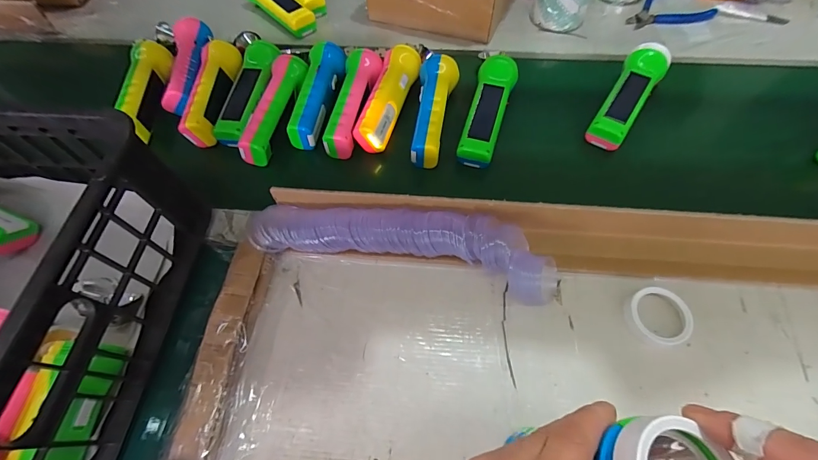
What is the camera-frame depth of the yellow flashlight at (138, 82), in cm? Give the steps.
Edge pixels: (161, 44), (135, 134)
Physical span across the line of sight ≈ 13.0 cm
Span in pixels = √((161 − 135)² + (134 − 44)²) = 94 px
Focal length ≈ 360 px
Distance from the camera = focal length × physical span / span in pixels = 360 × 13.0 / 94 = 49.8 cm
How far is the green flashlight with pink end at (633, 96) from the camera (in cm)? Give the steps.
Edge pixels: (660, 43), (595, 145)
Physical span across the line of sight ≈ 15.6 cm
Span in pixels = √((660 − 595)² + (145 − 43)²) = 121 px
Distance from the camera = focal length × physical span / span in pixels = 360 × 15.6 / 121 = 46.4 cm
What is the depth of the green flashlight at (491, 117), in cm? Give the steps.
Edge pixels: (503, 54), (467, 166)
Physical span across the line of sight ≈ 15.0 cm
Span in pixels = √((503 − 467)² + (166 − 54)²) = 118 px
Distance from the camera = focal length × physical span / span in pixels = 360 × 15.0 / 118 = 45.8 cm
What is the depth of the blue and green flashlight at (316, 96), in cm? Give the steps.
Edge pixels: (332, 42), (301, 149)
Physical span across the line of sight ≈ 15.0 cm
Span in pixels = √((332 − 301)² + (149 − 42)²) = 111 px
Distance from the camera = focal length × physical span / span in pixels = 360 × 15.0 / 111 = 48.6 cm
